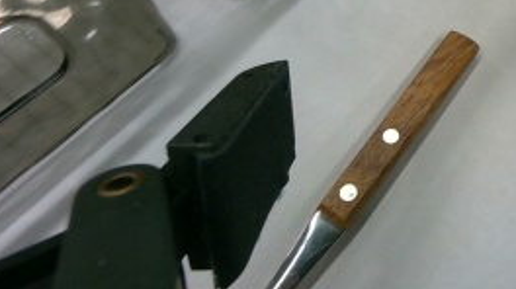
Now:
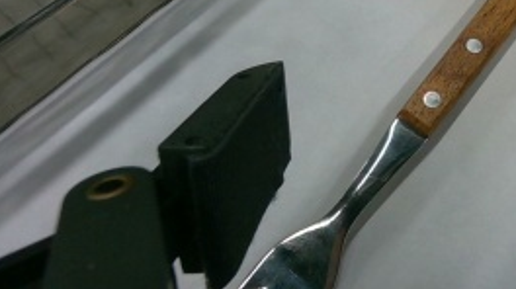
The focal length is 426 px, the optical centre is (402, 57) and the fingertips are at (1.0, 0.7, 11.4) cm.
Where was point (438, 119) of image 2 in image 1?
[354, 211]
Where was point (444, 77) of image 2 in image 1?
[361, 169]
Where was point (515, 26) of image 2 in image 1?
[432, 113]
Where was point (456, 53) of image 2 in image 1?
[373, 145]
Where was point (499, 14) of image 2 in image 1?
[416, 103]
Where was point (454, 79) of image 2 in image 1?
[370, 170]
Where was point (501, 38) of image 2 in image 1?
[418, 125]
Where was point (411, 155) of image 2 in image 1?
[330, 246]
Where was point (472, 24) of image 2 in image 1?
[390, 114]
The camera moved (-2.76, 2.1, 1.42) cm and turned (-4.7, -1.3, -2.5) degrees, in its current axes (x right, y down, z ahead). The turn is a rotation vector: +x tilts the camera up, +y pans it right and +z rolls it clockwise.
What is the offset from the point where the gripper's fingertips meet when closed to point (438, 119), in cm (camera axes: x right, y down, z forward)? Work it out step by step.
In image 1: (354, 211)
Lens distortion: small
Corrected for the turn = (354, 211) rotated by (4.7, 1.3, 2.5) degrees = (359, 170)
Parallax in x = 359 - 438 = -79 px
Pixels from centre = 359 - 402 = -43 px
Depth = (focal length * move right - pixels from centre * move ahead) / parallax = (426 * (-2.76) - (-43) * 1.42) / (-79) = (-1175.76 - (-61.06)) / (-79) = -1114.7 / (-79) = 14.1 cm
Right of the camera = (x - centre x) * depth / focal length = (438 - 402) * 14.1 / 426 = 1.2 cm
Down from the camera = (y - centre y) * depth / focal length = (119 - 57) * 14.1 / 426 = 2.1 cm
From the fingertips = (right, down, depth) - fingertips = (1.2, 2.1, 14.1) - (1.0, 0.7, 11.4) = (0.2, 1.4, 2.7) cm
If I closed now, would that point be between the fingertips? no
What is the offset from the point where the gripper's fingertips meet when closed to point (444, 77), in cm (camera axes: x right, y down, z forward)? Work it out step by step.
In image 1: (361, 169)
Lens distortion: small
Corrected for the turn = (361, 169) rotated by (4.7, 1.3, 2.5) degrees = (367, 131)
Parallax in x = 367 - 444 = -77 px
Pixels from centre = 367 - 402 = -35 px
Depth = (focal length * move right - pixels from centre * move ahead) / parallax = (426 * (-2.76) - (-35) * 1.42) / (-77) = (-1175.76 - (-49.7)) / (-77) = -1126.06 / (-77) = 14.6 cm
Right of the camera = (x - centre x) * depth / focal length = (444 - 402) * 14.6 / 426 = 1.4 cm
Down from the camera = (y - centre y) * depth / focal length = (77 - 57) * 14.6 / 426 = 0.7 cm
From the fingertips = (right, down, depth) - fingertips = (1.4, 0.7, 14.6) - (1.0, 0.7, 11.4) = (0.4, 0.0, 3.2) cm
If I closed now, would that point be between the fingertips? no
